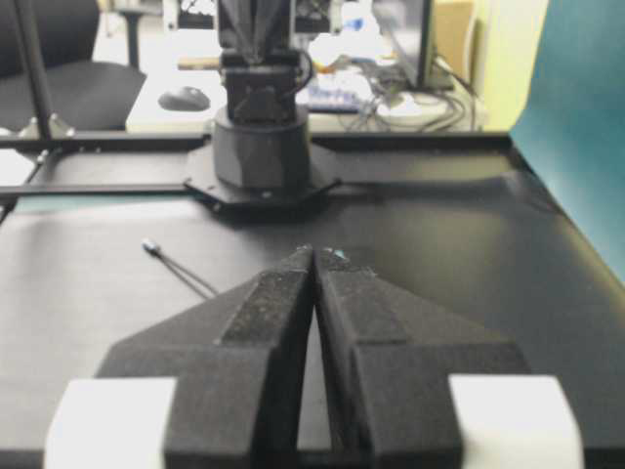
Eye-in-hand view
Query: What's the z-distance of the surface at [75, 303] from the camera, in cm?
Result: 62 cm
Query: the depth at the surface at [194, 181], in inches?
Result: 30 in
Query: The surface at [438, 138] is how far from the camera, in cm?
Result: 94 cm
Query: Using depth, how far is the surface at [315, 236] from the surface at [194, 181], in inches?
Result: 6 in
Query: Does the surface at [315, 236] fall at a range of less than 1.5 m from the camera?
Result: Yes
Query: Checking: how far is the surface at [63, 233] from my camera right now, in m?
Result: 0.74 m
